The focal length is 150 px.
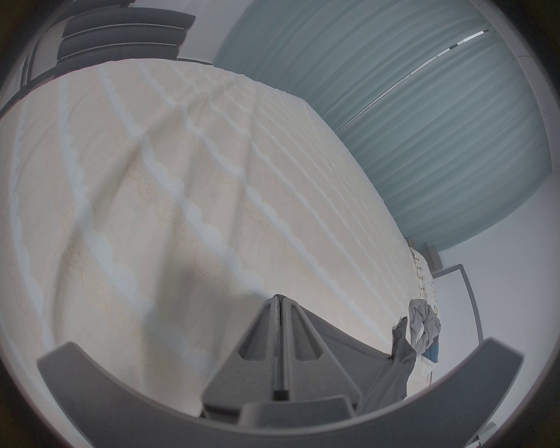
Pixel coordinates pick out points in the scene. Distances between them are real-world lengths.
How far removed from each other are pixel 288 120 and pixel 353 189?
0.308 meters

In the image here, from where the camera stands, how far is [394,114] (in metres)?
0.839

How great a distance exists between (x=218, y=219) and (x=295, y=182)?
0.160 meters

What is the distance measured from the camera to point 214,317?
0.099 metres

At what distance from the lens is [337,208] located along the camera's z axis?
1.049 feet

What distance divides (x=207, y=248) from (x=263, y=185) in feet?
0.372

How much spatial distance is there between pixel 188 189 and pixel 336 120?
1404mm

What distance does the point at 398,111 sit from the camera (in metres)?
0.810

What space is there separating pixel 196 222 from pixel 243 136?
0.164m

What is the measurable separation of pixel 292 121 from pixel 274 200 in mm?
368

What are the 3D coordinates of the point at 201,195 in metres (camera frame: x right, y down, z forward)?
(-0.075, -0.028, 0.134)

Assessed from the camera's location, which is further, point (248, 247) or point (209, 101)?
point (209, 101)

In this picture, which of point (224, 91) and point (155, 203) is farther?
point (224, 91)

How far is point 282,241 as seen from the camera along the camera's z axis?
0.177 m

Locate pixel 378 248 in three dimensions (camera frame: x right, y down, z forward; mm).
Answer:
(305, 74, 409)

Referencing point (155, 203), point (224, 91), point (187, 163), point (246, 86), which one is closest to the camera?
point (155, 203)

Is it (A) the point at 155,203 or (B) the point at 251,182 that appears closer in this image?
(A) the point at 155,203

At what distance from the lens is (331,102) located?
1.007 metres

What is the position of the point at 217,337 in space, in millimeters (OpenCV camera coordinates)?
(-47, 86, 93)

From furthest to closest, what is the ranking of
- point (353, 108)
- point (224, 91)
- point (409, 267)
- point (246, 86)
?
point (353, 108) > point (409, 267) > point (246, 86) > point (224, 91)

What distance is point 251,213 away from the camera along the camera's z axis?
0.165 m

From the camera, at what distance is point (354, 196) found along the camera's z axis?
450 mm

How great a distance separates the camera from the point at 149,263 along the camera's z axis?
8.5cm
